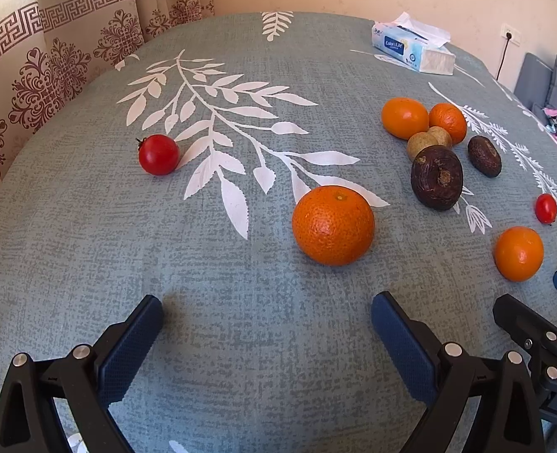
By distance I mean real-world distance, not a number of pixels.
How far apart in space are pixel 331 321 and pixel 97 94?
1.145ft

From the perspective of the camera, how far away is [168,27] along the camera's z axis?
0.454 m

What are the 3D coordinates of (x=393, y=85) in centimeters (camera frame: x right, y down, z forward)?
(13.9, -16.7, 25.1)

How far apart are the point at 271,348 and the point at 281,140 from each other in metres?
0.139

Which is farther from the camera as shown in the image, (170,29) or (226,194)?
(170,29)

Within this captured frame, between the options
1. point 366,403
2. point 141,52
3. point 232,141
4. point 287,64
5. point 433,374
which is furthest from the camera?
point 141,52

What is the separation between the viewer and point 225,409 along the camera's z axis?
8.3 cm

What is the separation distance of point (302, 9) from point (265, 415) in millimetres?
1215

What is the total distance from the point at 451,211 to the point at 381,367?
0.115 metres

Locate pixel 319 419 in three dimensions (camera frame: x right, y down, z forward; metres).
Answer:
(0.017, 0.077, 0.081)

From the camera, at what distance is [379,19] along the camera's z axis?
2.576 ft

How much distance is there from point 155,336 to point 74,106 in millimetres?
303

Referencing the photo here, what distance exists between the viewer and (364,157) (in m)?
0.173

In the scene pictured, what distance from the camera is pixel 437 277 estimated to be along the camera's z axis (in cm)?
11.9

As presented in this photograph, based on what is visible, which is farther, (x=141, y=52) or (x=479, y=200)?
(x=141, y=52)

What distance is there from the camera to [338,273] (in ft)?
0.399

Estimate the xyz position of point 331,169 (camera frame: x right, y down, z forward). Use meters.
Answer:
(0.035, -0.038, 0.165)

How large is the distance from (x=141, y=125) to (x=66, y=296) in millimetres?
161

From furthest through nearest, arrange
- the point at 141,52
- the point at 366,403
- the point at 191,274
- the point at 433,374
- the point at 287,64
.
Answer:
1. the point at 141,52
2. the point at 287,64
3. the point at 191,274
4. the point at 366,403
5. the point at 433,374

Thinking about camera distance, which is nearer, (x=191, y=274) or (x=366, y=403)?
(x=366, y=403)

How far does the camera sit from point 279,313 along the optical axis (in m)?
0.109

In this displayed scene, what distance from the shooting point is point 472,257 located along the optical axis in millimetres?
126

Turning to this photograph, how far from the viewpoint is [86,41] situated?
0.949 feet
